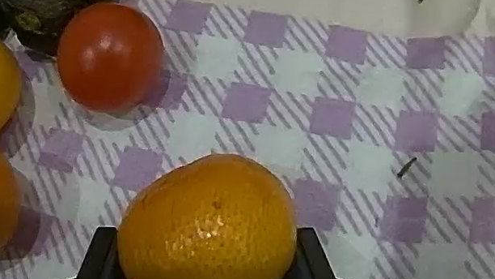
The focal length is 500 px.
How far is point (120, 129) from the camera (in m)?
0.15
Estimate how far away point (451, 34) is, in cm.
14.4
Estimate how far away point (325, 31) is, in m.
0.15
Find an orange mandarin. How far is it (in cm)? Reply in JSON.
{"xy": [208, 238], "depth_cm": 9.7}
